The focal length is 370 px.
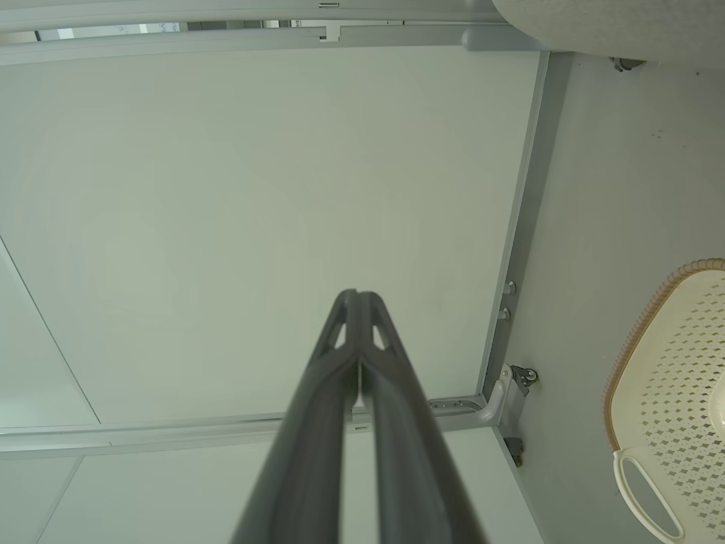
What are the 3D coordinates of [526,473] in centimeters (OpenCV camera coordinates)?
(44.9, 55.4, 102.3)

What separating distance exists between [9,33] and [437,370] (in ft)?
3.995

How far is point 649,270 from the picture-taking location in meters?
0.594

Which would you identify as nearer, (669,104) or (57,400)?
(669,104)

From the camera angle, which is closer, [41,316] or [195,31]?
[195,31]

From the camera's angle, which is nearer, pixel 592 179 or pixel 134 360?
pixel 592 179

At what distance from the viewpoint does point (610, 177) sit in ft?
2.161

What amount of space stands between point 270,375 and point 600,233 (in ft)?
2.800

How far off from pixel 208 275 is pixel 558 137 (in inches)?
32.98

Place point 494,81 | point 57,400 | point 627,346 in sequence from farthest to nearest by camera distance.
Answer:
point 57,400 → point 494,81 → point 627,346

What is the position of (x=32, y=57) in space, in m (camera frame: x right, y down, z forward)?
(-0.602, -0.394, 0.617)

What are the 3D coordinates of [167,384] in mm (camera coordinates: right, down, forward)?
(-547, 314, 1003)

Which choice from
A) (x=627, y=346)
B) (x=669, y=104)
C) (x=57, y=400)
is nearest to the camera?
(x=627, y=346)

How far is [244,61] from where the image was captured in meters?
0.668

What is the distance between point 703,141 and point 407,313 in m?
0.656

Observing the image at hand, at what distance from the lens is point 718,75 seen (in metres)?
0.456

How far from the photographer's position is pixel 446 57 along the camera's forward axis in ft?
2.294

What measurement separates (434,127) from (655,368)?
1.819ft

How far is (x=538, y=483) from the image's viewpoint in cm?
95.8

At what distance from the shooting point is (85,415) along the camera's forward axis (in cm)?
102.7

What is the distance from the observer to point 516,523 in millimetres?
809

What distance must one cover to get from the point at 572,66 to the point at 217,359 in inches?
41.71

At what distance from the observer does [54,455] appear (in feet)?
3.071
